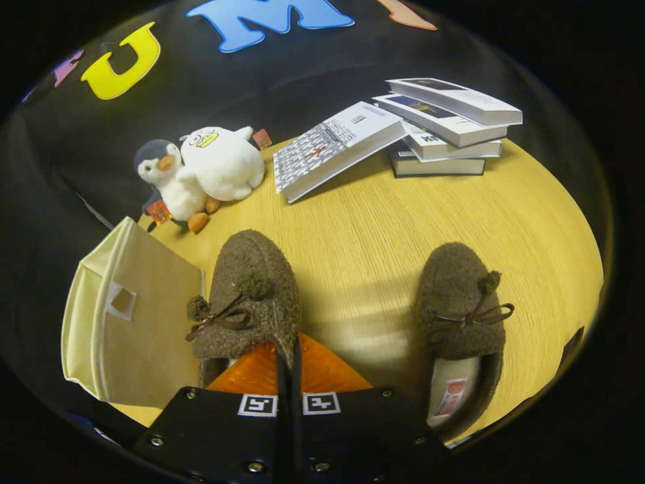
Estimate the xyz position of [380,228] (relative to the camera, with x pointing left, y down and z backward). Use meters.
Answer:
(-0.080, -0.022, -0.294)

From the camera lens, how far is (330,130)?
1.220ft

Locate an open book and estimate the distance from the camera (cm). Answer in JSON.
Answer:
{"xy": [333, 147], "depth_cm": 33.0}

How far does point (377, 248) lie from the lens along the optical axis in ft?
0.919

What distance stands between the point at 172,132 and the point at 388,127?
1.883ft

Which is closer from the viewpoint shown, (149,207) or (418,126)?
(418,126)

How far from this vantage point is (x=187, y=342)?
21.7 cm

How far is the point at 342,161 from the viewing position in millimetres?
319

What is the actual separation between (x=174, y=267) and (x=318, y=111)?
1.731 feet

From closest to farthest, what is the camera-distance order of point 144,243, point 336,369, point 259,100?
point 336,369 < point 144,243 < point 259,100

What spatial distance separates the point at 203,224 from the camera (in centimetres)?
41.8

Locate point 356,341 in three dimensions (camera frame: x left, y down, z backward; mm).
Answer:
(-42, 127, -225)

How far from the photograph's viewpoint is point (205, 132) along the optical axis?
358 millimetres

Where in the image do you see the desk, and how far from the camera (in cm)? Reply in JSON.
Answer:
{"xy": [364, 222], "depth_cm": 30.7}

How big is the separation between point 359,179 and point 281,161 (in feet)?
0.542

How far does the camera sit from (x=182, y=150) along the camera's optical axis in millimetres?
352

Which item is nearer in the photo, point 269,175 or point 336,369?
point 336,369

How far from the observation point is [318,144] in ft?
1.189

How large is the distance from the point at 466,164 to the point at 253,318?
36.6 cm
